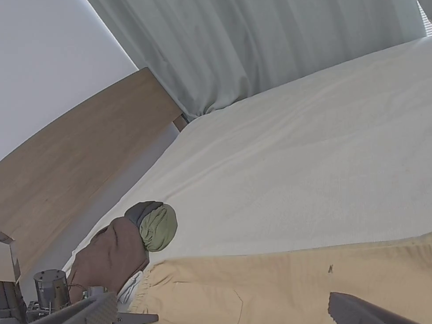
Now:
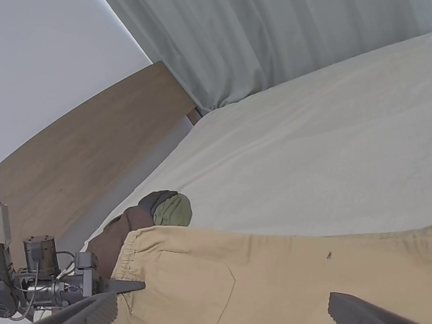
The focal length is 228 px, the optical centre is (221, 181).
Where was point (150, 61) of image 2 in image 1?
[136, 68]
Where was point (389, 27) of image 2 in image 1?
[374, 35]
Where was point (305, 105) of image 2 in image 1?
[290, 114]
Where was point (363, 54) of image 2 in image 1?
[347, 61]
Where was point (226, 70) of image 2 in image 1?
[211, 77]
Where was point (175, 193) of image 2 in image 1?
[161, 204]
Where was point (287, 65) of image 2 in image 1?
[272, 72]
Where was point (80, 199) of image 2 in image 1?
[67, 209]
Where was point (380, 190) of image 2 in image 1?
[361, 205]
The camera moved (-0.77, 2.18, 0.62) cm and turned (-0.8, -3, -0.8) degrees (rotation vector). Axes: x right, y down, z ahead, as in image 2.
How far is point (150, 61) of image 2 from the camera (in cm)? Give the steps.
Match in image 1: (136, 68)
Lens distortion: too large to triangulate
Depth ≈ 137.8 cm
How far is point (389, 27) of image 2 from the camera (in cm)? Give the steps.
Match in image 1: (374, 35)
Lens distortion: too large to triangulate
Depth ≈ 74.5 cm
